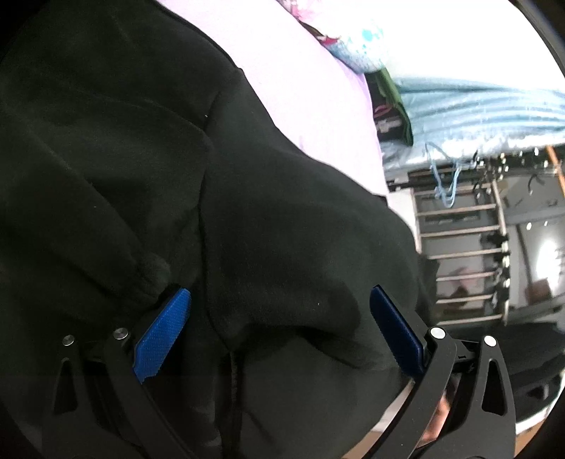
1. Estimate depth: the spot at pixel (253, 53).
23.4 centimetres
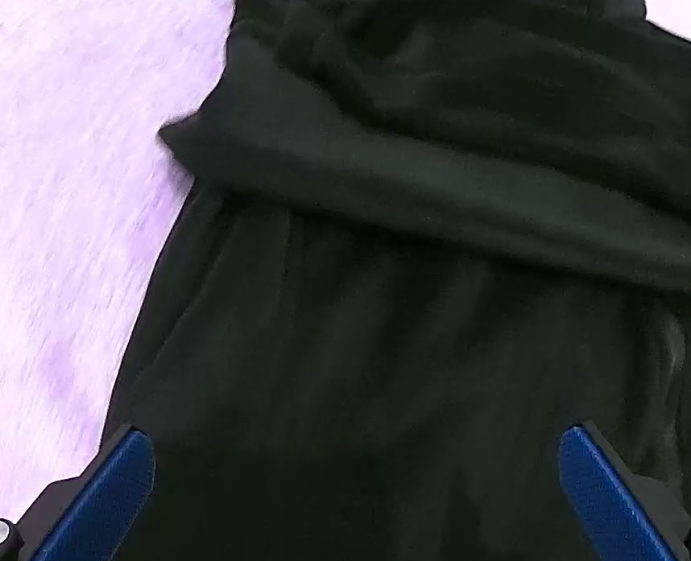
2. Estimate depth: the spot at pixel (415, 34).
28.8 centimetres
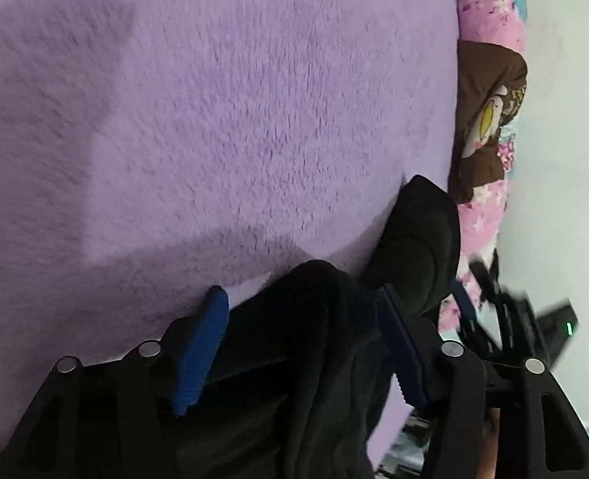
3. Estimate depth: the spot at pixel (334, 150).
19.1 centimetres
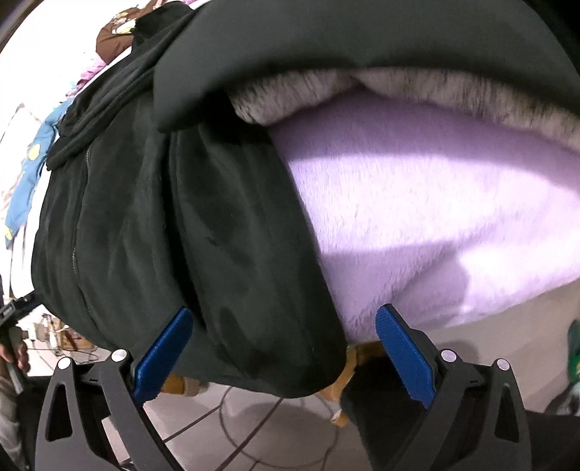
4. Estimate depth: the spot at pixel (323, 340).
11.2 centimetres
